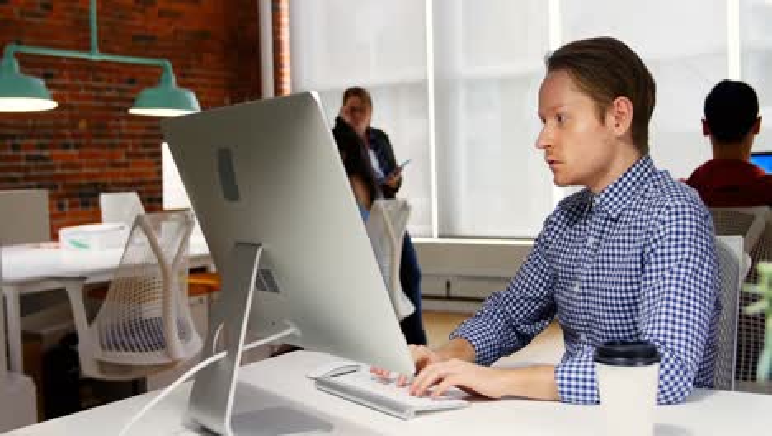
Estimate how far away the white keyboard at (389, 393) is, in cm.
125.5
